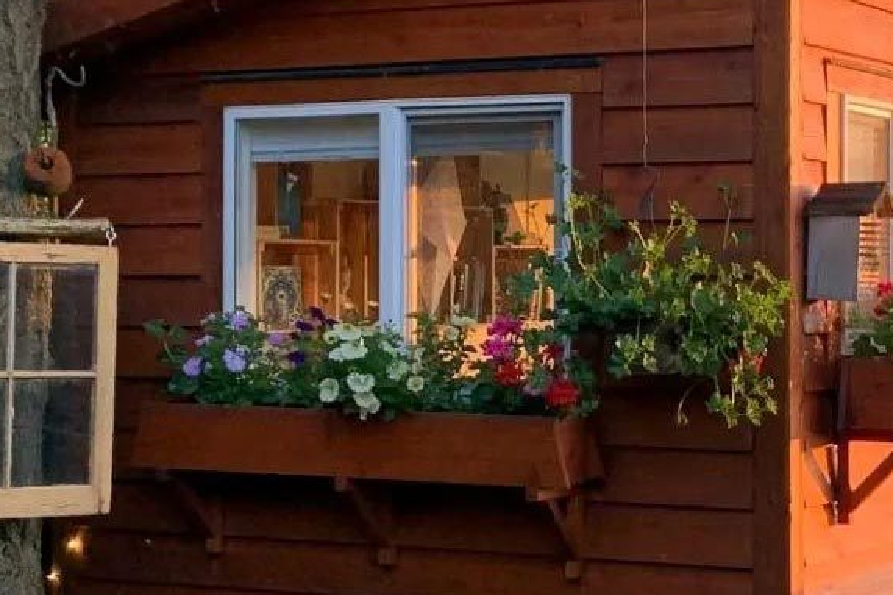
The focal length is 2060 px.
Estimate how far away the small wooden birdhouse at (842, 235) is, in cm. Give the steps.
Opposite edges: (846, 181), (846, 304)
Actual size: about 33.7 cm
Size in the image = 304 - 181 = 123 px
Distance = focal length * actual size / size in the image = 2060 * 33.7 / 123 = 564.4 cm
